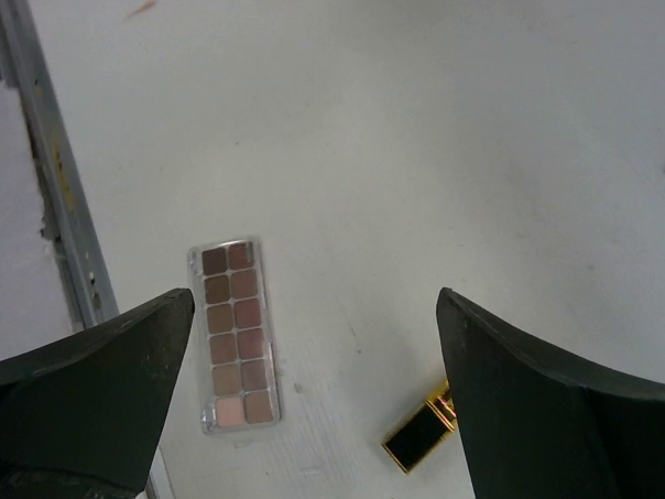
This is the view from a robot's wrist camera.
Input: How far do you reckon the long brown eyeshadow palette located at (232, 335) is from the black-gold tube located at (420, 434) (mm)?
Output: I get 139 mm.
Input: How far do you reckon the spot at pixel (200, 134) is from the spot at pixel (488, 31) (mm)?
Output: I get 235 mm.
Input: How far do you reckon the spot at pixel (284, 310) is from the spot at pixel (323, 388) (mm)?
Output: I get 59 mm.
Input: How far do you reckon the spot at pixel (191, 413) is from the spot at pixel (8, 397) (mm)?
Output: I get 252 mm.
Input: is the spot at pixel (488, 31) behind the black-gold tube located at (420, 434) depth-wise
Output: yes
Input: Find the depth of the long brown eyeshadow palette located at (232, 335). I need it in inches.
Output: The camera is 11.8 in from the long brown eyeshadow palette located at (232, 335).
